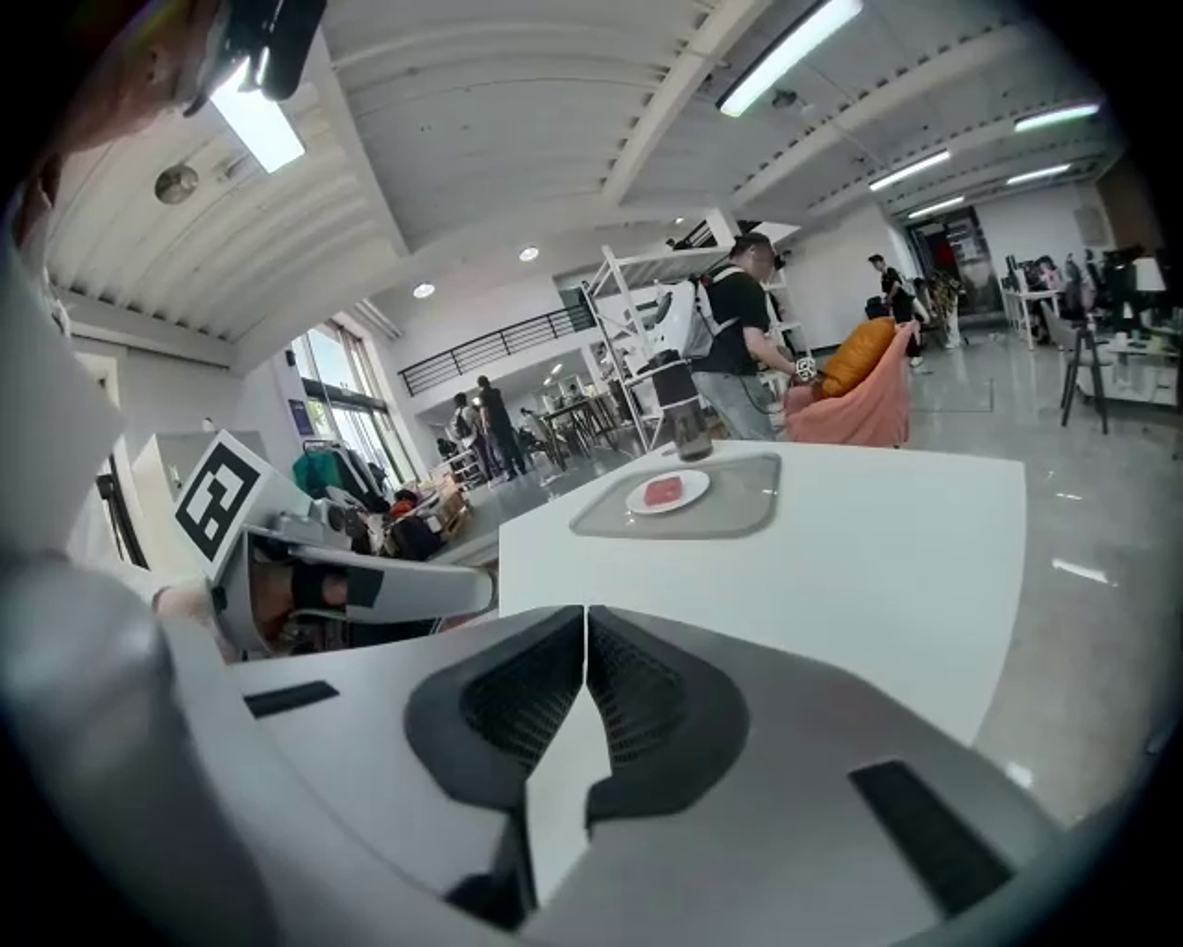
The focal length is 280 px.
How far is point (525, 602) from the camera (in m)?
0.337
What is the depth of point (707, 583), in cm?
25.4
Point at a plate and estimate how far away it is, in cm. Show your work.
Position in the image: (695, 481)
Edges: (626, 505), (709, 478)
Span in pixels = √((709 − 626)² + (505 − 478)²) = 87 px
Actual span ≈ 15.7 cm
Distance = focal length × actual span ÷ span in pixels = 280 × 15.7 ÷ 87 = 50.5 cm
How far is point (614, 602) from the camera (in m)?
0.281
